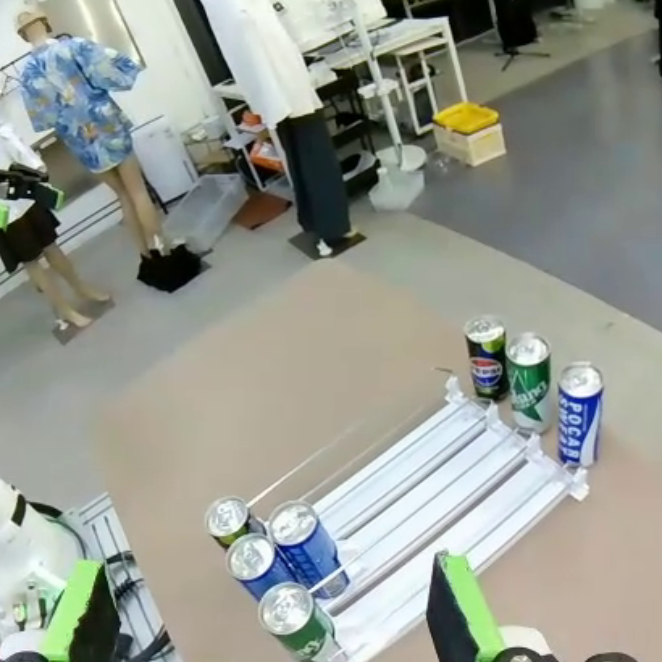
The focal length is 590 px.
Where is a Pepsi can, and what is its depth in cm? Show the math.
Pixel: (257, 564)
Edges: (238, 579), (278, 552)
Apparent size = √((278 − 238)² + (579 − 552)²) = 48 px
Actual size ≈ 4.8 cm
Depth = focal length × actual size / apparent size = 590 × 4.8 / 48 = 59.0 cm
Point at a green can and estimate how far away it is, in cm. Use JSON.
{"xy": [530, 370], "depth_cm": 62.3}
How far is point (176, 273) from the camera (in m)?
3.072
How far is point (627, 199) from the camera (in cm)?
233.4
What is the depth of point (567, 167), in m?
2.667
